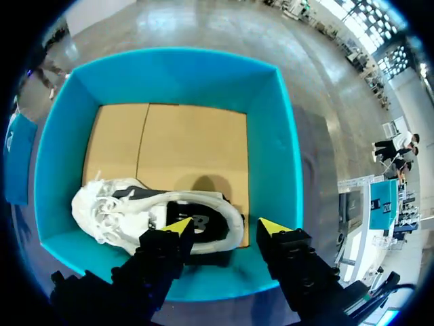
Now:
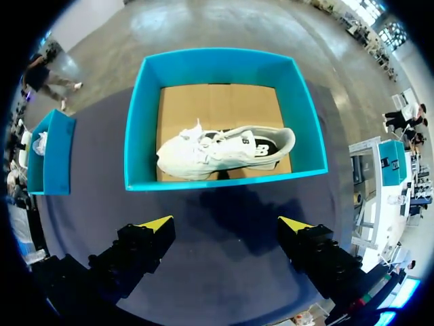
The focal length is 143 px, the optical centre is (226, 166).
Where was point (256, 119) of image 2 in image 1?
[208, 164]
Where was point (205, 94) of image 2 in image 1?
[142, 119]
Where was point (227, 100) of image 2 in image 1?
[169, 131]
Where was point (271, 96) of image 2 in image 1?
[239, 127]
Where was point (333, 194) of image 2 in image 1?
hidden
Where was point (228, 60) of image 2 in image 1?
[169, 67]
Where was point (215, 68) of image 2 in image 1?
[154, 81]
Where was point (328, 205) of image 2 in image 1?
hidden
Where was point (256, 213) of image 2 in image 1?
hidden
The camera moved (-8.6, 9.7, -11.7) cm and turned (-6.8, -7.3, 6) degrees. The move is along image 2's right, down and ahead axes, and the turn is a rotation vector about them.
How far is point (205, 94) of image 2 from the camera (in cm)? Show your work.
In image 1: (142, 119)
Lens distortion: too large to triangulate
Estimated depth ≈ 36.1 cm
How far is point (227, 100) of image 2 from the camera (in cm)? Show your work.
In image 1: (169, 131)
Lens distortion: too large to triangulate
Estimated depth ≈ 36.6 cm
